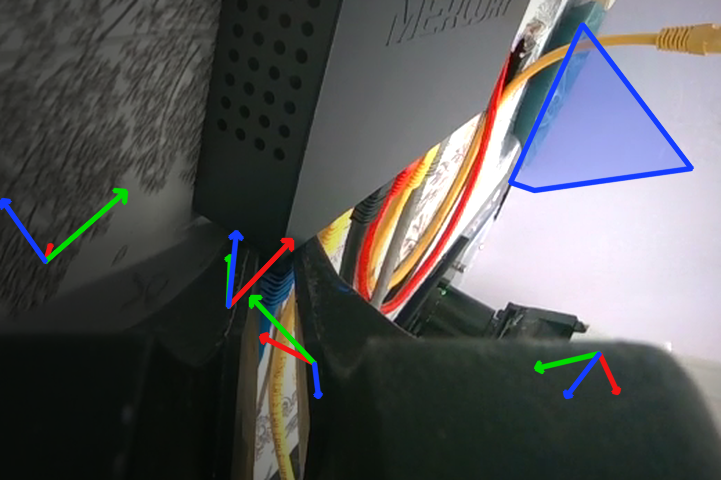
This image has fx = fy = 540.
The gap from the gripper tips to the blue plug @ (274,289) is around 2 centimetres.
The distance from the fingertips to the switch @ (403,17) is 7 centimetres.
